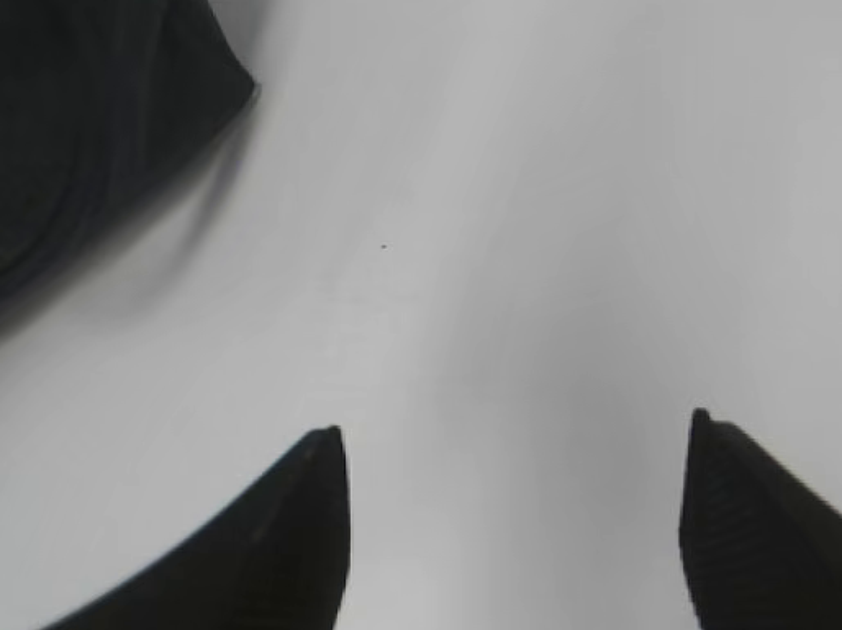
Question: distance left right from fingers to the lunch bag @ 99,99? Use centimetres. No need to be exact.
Answer: 16 to the left

Question: Let me know the depth of the lunch bag @ 99,99. Use centimetres. No need to be exact. Leave out the unit.
Answer: 31

Question: In the wrist cam view, is the lunch bag @ 99,99 up or down from where the gripper points, and by how much? Use centimetres. No need to be exact.
Answer: 2 up

